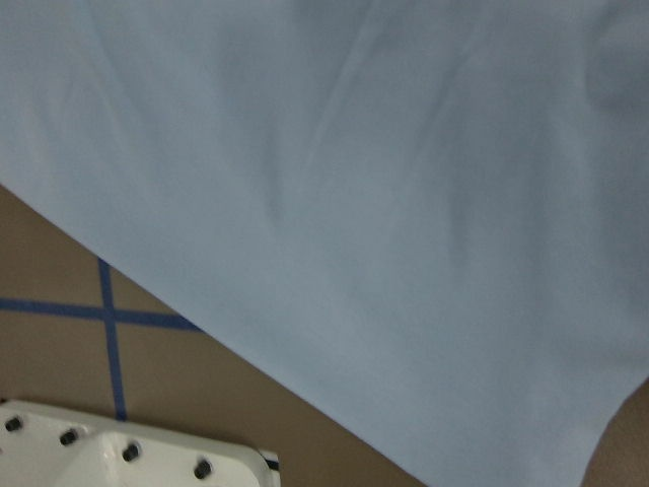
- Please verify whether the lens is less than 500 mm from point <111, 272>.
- yes
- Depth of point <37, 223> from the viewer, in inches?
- about 14.1 in
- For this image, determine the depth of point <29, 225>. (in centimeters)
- about 36.1 cm
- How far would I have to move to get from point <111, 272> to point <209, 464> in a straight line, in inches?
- about 6.0 in
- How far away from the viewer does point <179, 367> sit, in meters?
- about 0.333 m
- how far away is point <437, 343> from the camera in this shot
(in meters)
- about 0.256 m
